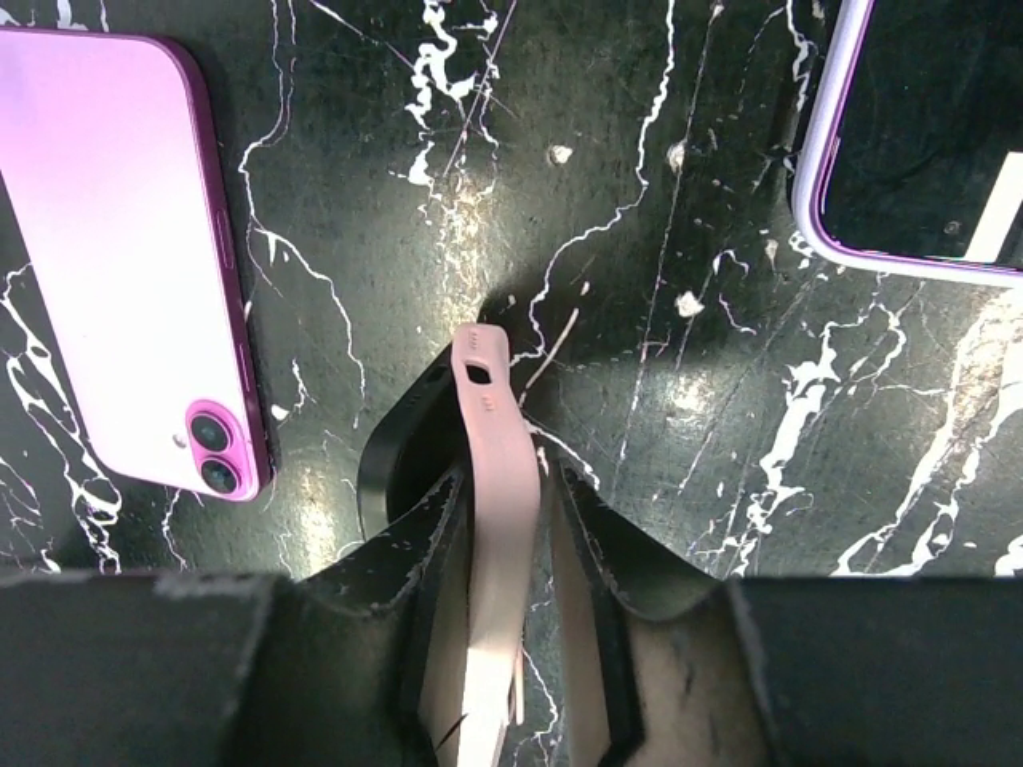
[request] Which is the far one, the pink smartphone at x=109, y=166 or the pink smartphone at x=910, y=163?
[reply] The pink smartphone at x=109, y=166.
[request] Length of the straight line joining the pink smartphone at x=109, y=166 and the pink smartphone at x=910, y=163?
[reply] 7.8 inches.
